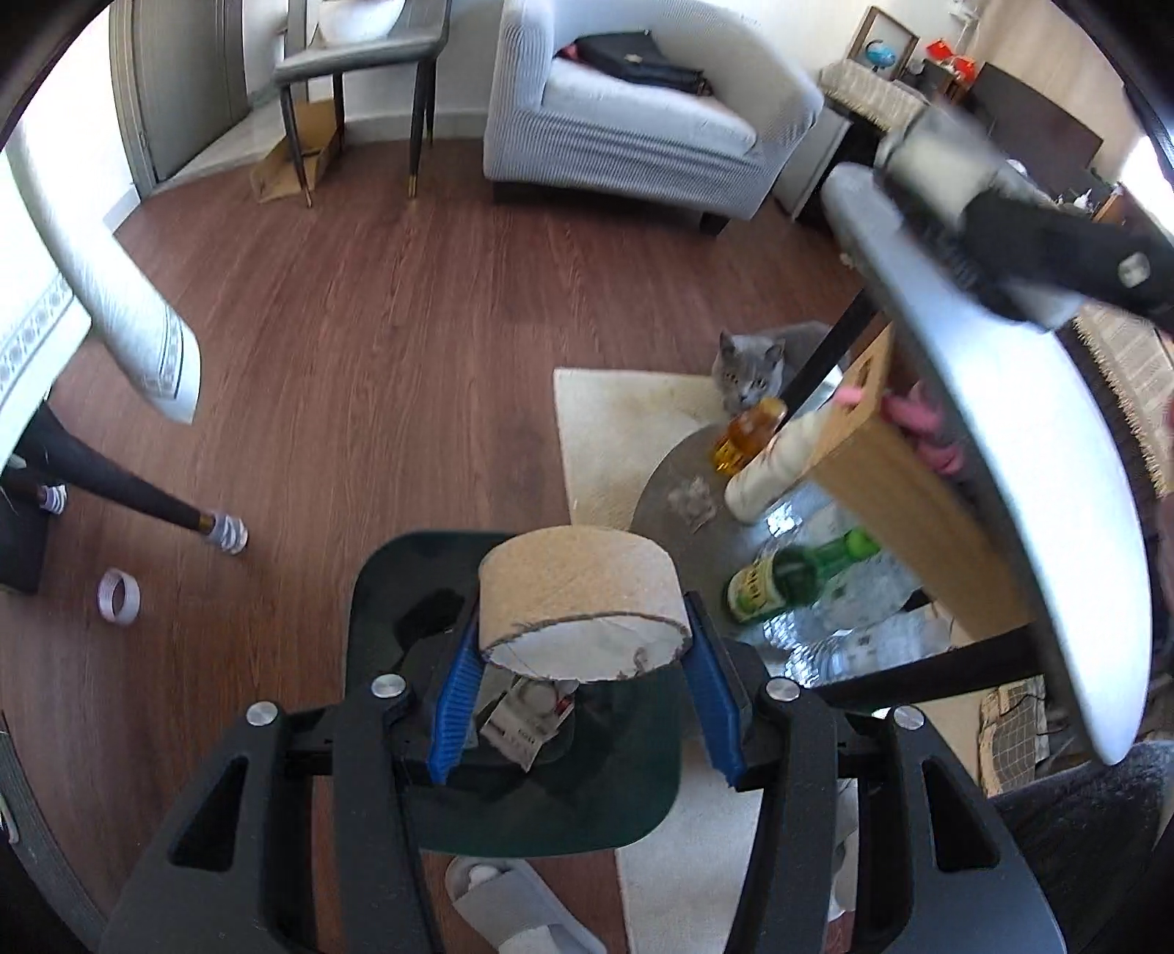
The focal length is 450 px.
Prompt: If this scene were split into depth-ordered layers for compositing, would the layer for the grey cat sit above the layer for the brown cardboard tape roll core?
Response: no

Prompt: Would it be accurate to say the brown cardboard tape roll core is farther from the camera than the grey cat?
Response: no

